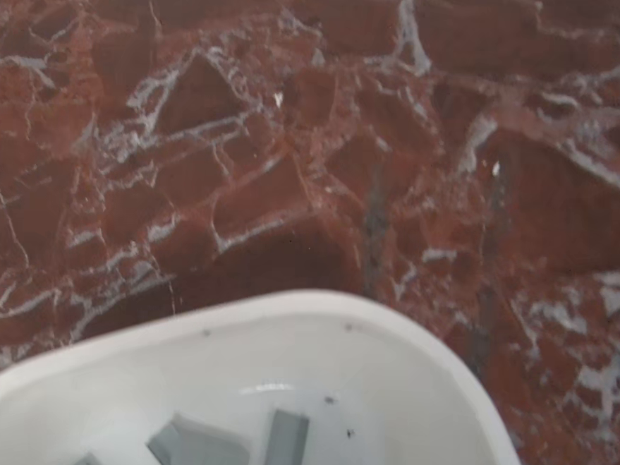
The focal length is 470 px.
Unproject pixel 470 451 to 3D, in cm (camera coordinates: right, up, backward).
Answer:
(4.3, -5.8, -14.2)

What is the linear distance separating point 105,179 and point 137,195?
1.7 cm

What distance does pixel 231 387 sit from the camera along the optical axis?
18.2cm

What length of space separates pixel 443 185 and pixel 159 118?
134 millimetres

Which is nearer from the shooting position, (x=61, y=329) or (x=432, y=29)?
(x=61, y=329)

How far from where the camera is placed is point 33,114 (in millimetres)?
214

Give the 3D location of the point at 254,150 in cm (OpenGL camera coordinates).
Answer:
(-2.8, 3.5, -22.9)

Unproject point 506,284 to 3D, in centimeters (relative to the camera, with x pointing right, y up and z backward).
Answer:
(7.9, -2.2, -22.8)

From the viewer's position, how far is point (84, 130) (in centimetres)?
21.6

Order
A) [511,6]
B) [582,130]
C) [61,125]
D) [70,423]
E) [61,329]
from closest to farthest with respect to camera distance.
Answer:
[70,423]
[61,329]
[61,125]
[582,130]
[511,6]

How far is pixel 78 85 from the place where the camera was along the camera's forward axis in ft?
0.74

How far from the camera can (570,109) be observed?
26.7cm

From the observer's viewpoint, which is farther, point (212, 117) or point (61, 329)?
point (212, 117)

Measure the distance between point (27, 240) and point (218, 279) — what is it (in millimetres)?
87

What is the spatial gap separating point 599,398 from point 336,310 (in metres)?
0.13

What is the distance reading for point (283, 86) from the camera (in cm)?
24.5

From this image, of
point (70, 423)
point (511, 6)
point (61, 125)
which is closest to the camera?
point (70, 423)

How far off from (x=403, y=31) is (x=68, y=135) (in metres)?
0.17

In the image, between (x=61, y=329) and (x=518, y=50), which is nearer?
(x=61, y=329)

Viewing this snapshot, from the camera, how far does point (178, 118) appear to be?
0.748ft

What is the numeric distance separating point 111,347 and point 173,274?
0.07 meters

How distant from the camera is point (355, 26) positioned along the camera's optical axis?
26.5 centimetres

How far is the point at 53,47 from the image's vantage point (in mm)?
230
